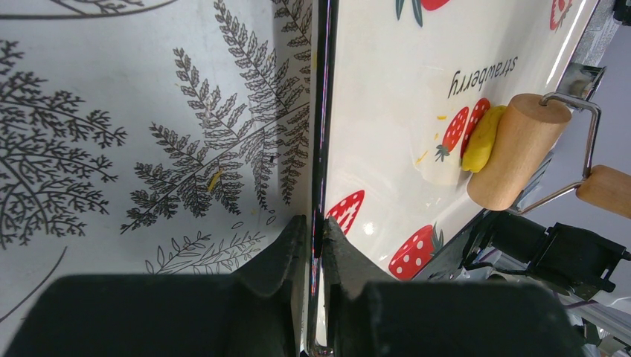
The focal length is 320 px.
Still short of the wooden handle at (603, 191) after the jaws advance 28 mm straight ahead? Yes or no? Yes
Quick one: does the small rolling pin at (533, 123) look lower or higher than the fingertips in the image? The small rolling pin at (533, 123) is higher in the image.
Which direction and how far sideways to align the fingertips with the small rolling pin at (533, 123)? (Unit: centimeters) Relative to the jaws, the side-to-side position of the small rolling pin at (533, 123) is 15.3 cm to the right.
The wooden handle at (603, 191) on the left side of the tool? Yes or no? No
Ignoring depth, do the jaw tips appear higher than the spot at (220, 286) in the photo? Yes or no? Yes.
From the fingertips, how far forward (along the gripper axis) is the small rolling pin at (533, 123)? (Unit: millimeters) Counting only the direction the gripper points, the small rolling pin at (533, 123) is ahead of the jaw tips by 92 mm.
